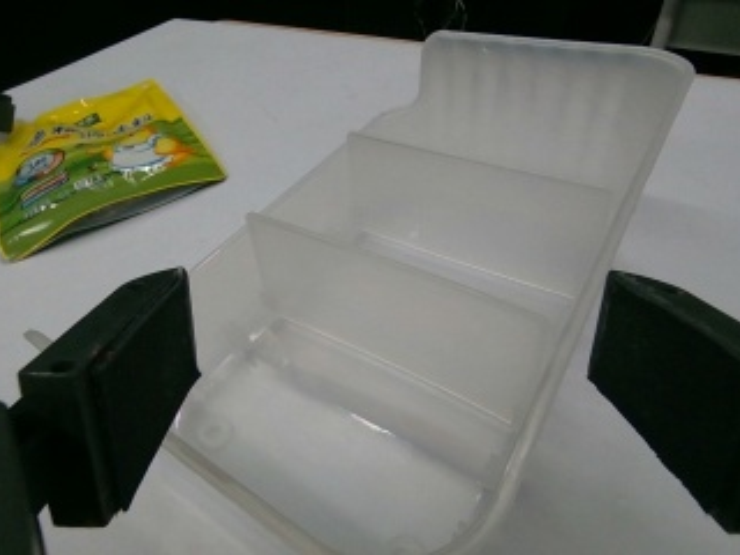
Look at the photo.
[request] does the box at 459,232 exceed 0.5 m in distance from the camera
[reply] no
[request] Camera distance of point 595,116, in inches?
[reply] 9.3 in
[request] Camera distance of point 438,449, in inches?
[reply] 7.5 in
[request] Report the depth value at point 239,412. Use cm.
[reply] 20.8 cm
